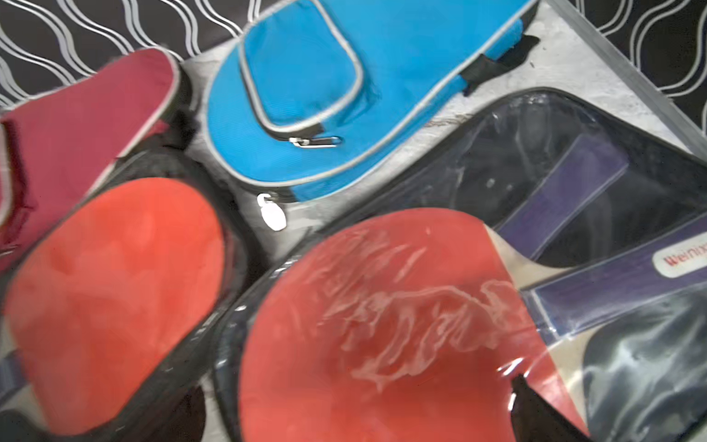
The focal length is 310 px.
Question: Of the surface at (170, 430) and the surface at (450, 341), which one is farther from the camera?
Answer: the surface at (450, 341)

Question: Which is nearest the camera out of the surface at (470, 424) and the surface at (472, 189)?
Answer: the surface at (470, 424)

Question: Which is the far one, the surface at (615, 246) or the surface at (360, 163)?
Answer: the surface at (360, 163)

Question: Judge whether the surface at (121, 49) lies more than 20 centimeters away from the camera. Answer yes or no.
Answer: yes

